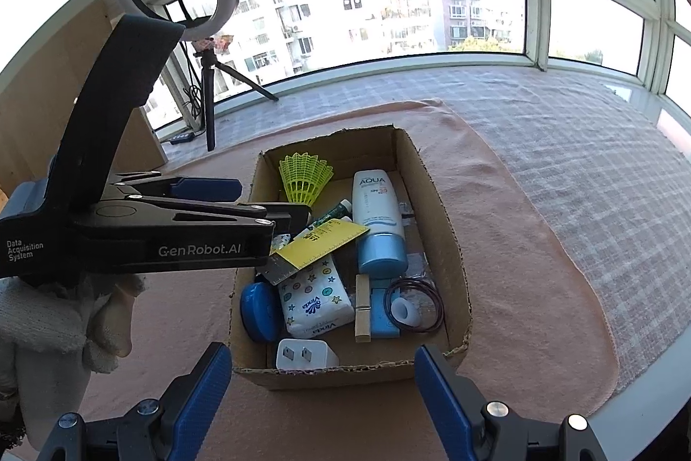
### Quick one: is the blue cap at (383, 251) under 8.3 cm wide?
Yes.

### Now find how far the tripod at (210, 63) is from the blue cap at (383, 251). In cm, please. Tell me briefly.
My estimate is 49.1 cm.

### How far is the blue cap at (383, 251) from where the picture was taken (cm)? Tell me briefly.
Close to 24.8 cm.

